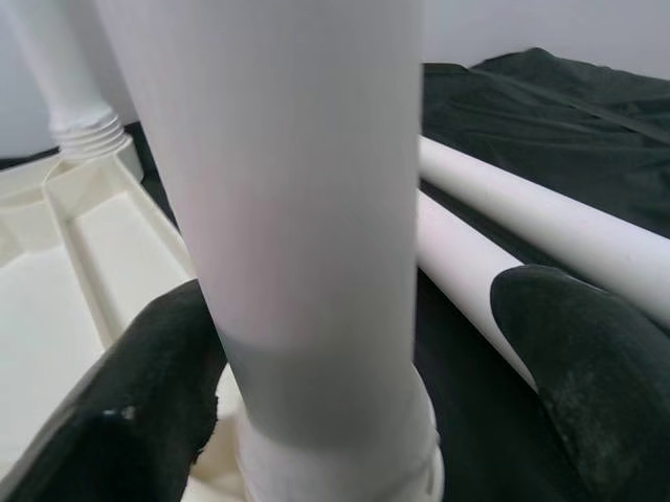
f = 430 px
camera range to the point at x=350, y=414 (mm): 74
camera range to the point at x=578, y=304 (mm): 72
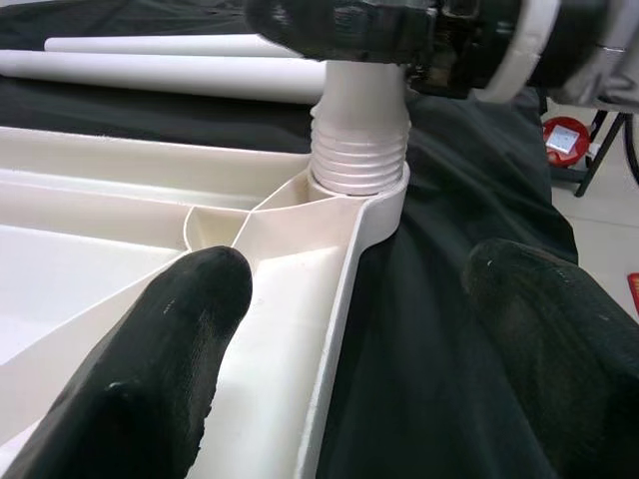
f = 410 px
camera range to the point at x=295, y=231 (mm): 189
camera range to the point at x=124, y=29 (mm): 434
